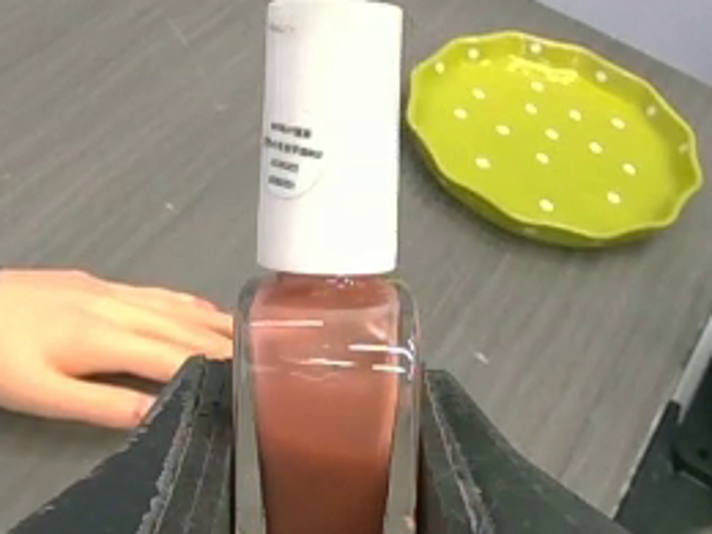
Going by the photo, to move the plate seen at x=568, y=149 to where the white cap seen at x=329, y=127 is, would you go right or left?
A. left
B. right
A

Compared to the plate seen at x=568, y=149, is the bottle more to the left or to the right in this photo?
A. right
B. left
B

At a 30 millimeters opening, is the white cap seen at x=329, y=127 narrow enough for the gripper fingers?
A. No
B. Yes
B

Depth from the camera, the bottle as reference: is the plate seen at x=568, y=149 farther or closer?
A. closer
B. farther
B

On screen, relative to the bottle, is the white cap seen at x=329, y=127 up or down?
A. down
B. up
B

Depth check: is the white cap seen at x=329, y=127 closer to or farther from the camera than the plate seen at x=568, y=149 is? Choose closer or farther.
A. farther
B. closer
B

